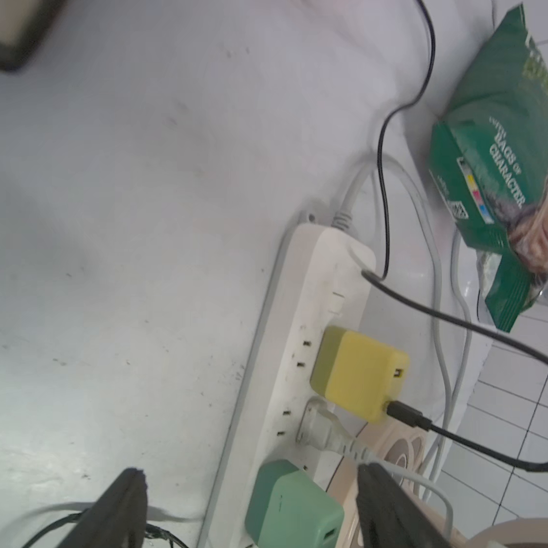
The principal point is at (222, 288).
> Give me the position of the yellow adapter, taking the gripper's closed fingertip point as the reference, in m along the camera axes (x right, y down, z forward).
(0.074, -0.003, 0.101)
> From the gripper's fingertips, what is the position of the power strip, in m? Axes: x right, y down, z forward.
(0.049, -0.044, 0.109)
